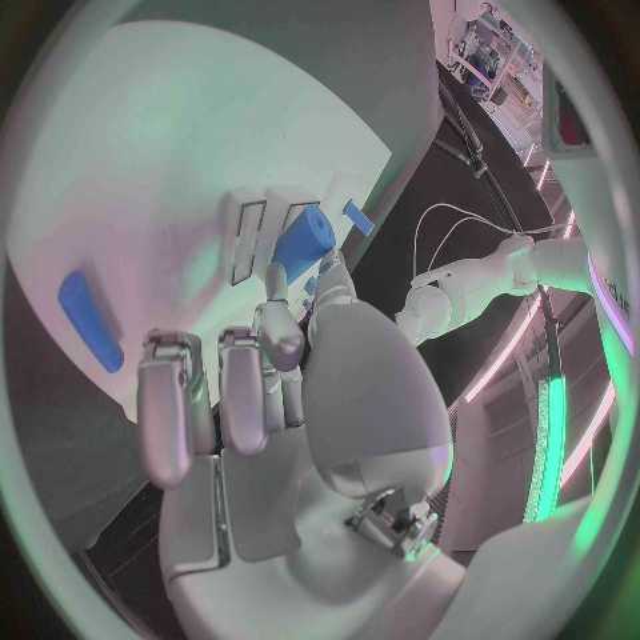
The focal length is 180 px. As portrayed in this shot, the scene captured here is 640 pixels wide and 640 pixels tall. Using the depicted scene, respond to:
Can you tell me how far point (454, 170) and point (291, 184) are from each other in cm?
69.9

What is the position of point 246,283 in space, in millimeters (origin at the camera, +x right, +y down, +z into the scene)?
(-63, -27, 159)

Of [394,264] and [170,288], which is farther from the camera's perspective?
[394,264]

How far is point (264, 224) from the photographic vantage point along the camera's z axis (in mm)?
114

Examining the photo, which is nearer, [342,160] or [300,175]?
[300,175]

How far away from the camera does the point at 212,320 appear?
147 mm

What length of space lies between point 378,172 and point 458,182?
0.509 meters

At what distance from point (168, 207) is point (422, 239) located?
78.5cm

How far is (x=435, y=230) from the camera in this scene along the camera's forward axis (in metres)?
0.579

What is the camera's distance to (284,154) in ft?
0.320

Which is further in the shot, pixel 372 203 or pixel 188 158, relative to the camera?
pixel 372 203

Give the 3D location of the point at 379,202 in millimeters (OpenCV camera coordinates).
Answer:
(156, -225, 382)

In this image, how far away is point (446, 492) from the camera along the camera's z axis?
1048 millimetres

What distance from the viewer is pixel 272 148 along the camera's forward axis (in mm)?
88

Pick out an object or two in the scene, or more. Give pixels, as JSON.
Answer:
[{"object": "separate blue peg", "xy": [88, 322]}]

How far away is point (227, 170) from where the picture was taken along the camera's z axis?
7.5cm

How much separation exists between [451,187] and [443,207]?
0.070 m

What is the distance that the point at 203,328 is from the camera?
5.57 inches
